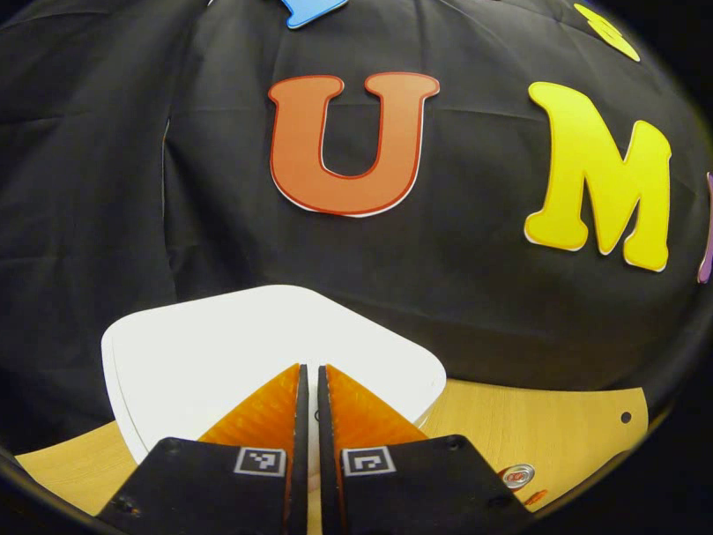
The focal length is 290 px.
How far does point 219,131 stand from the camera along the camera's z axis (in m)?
0.457

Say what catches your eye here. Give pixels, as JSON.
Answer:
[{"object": "wooden desktop", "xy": [549, 419]}, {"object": "pop can", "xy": [518, 474]}]

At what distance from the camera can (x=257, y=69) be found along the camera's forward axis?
0.428 meters

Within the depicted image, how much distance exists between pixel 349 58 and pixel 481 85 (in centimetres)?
24.5

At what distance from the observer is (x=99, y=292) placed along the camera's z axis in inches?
17.40

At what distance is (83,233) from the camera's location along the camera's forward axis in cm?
38.3

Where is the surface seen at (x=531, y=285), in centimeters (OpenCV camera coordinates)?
(28.1, 3.3, 38.6)

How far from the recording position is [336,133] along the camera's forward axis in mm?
430

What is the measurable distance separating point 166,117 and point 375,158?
1.665ft

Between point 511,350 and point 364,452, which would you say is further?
point 511,350

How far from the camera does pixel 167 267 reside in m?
0.582

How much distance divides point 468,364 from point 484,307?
14.5 cm

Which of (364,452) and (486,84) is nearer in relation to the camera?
(364,452)

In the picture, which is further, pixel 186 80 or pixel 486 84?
pixel 186 80

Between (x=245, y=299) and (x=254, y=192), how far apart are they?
0.311 meters

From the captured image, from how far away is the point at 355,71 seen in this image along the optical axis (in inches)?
15.39

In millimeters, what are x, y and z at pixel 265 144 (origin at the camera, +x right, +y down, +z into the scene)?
(-165, -263, 464)

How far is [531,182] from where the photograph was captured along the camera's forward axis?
34.7 centimetres
